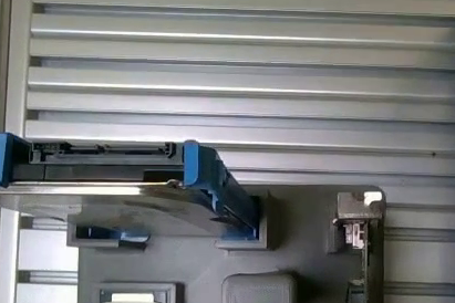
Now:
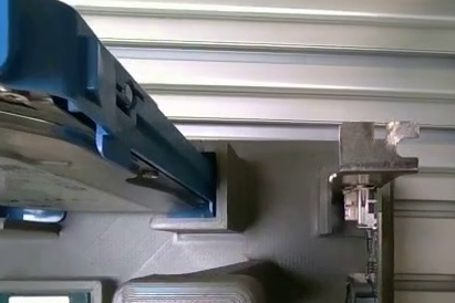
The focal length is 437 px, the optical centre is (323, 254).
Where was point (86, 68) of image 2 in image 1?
[218, 174]
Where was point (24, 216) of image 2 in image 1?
[122, 237]
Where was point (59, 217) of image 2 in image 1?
[145, 238]
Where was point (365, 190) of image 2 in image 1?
[357, 225]
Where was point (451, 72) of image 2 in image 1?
[427, 134]
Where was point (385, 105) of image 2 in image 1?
[379, 158]
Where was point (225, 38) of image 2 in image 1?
[263, 111]
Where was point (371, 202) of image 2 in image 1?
[361, 233]
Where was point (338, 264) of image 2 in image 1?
[343, 274]
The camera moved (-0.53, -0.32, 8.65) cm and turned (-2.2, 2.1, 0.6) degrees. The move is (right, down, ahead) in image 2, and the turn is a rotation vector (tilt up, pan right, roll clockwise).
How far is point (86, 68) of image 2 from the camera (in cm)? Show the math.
Same point in image 1: (218, 174)
Lens distortion: small
Without the rotation = (218, 174) rotated by (2.2, -2.1, -0.6) degrees = (199, 157)
Shift in x = 199 − 86 = 113 px
Pixels from centre = 199 − 323 = -124 px
Depth = (focal length × move right − pixels from centre × move ahead) ÷ shift = (437 × (-0.53) − (-124) × 8.65) ÷ 113 = (-231.61 − (-1072.6)) ÷ 113 = 840.99 ÷ 113 = 7.4 cm
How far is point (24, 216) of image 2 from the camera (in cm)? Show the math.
Same point in image 1: (122, 237)
Lens distortion: small
Without the rotation = (122, 237) rotated by (2.2, -2.1, -0.6) degrees = (102, 222)
Shift in x = 102 − 24 = 78 px
Pixels from centre = 102 − 323 = -221 px
Depth = (focal length × move right − pixels from centre × move ahead) ÷ shift = (437 × (-0.53) − (-221) × 8.65) ÷ 78 = (-231.61 − (-1911.65)) ÷ 78 = 1680.04 ÷ 78 = 21.5 cm
